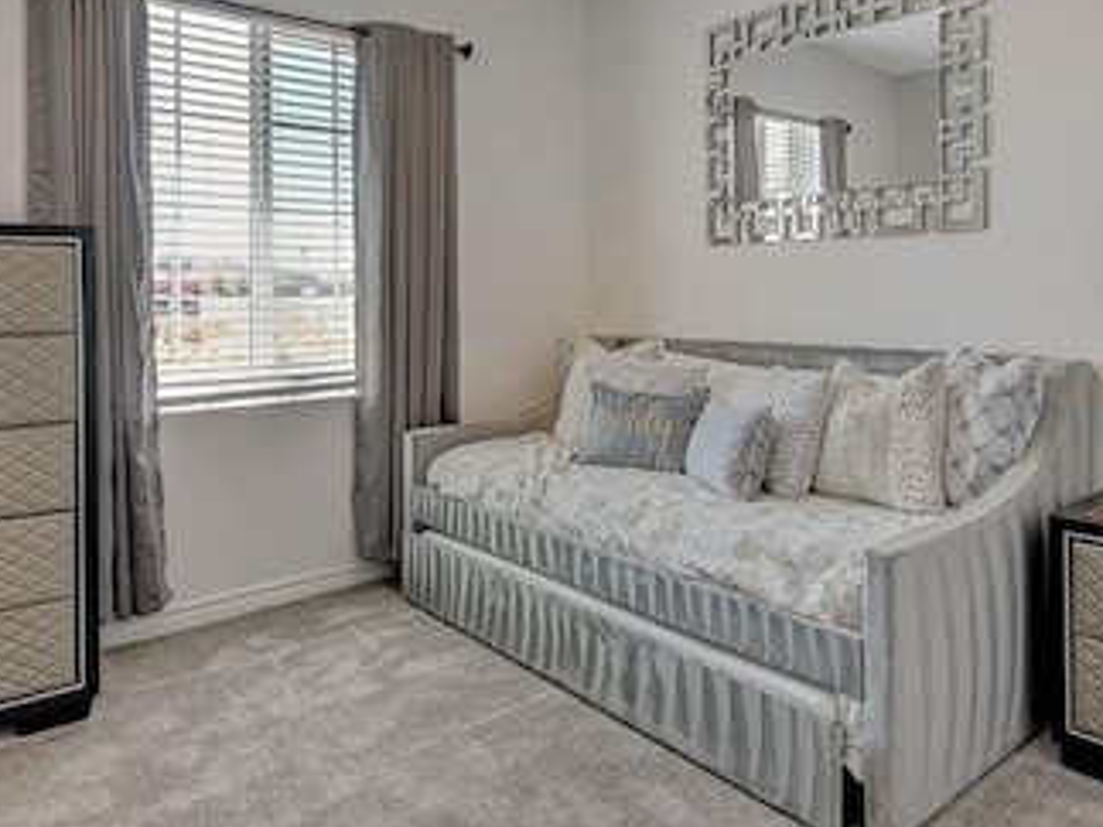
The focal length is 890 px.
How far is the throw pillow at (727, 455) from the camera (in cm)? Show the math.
Endpoints: (738, 404), (719, 495)
True span ≈ 28.7 cm
Span in pixels = sqrt((738 - 719)^2 + (495 - 404)^2) = 93 px
Depth = focal length * true span / span in pixels = 890 * 28.7 / 93 = 274.7 cm
